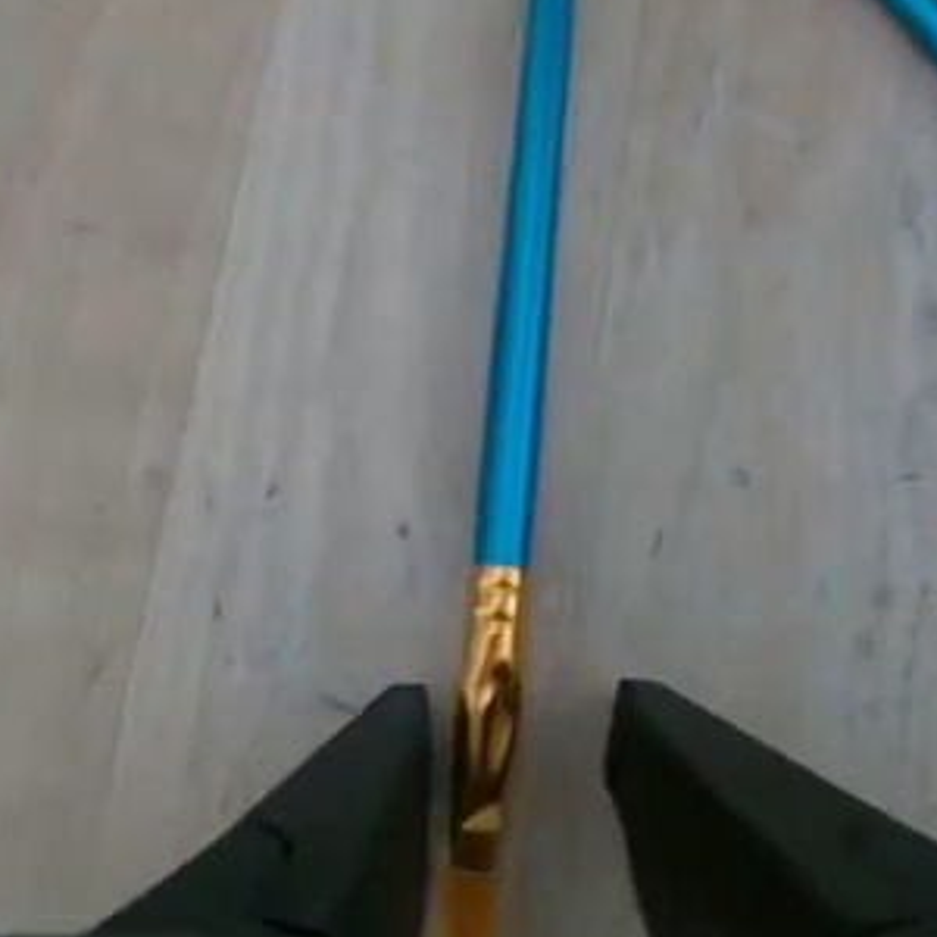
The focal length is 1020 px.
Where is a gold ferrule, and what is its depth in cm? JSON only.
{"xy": [491, 663], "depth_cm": 10.5}
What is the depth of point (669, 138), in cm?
11.4
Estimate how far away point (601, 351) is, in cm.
11.1
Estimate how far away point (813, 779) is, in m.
0.080
